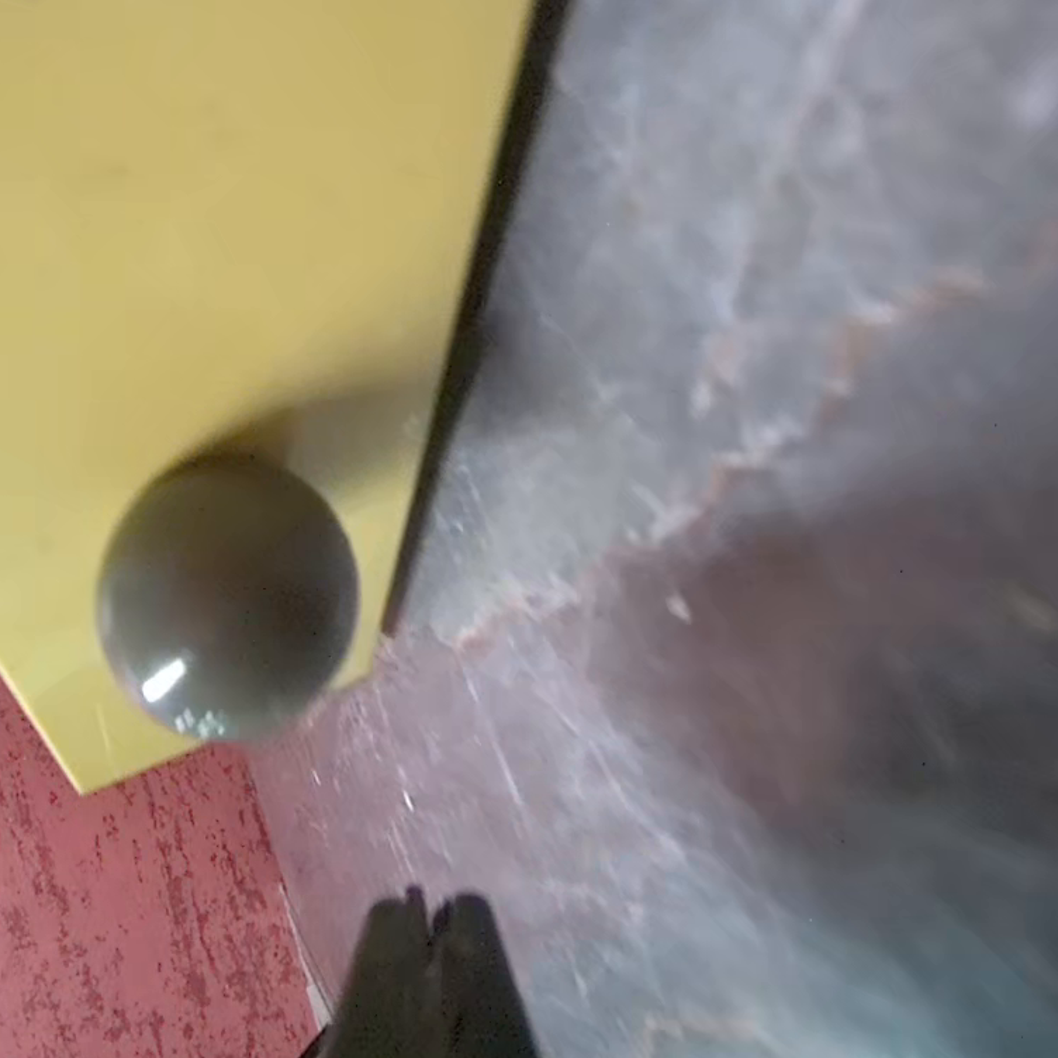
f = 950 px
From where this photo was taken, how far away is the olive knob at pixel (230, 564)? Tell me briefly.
The z-distance from the camera to the olive knob at pixel (230, 564) is 0.095m.
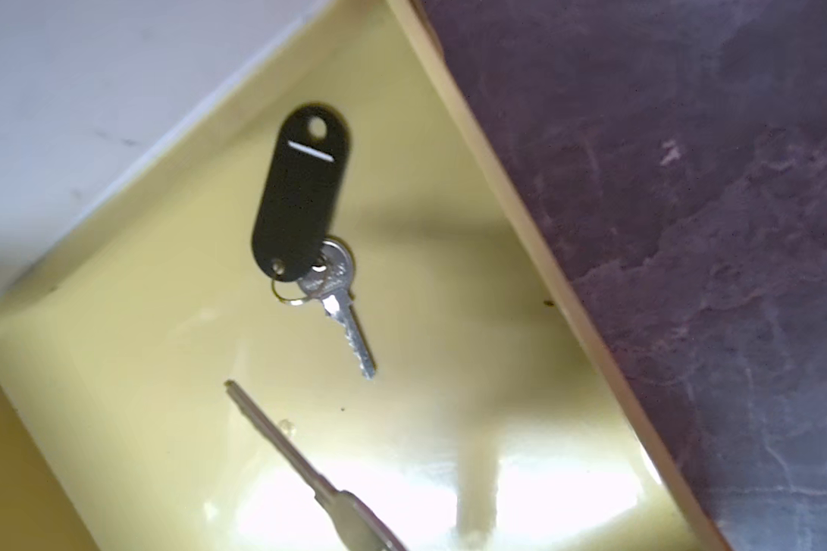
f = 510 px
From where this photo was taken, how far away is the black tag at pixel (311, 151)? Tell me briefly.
The z-distance from the camera to the black tag at pixel (311, 151) is 0.150m.
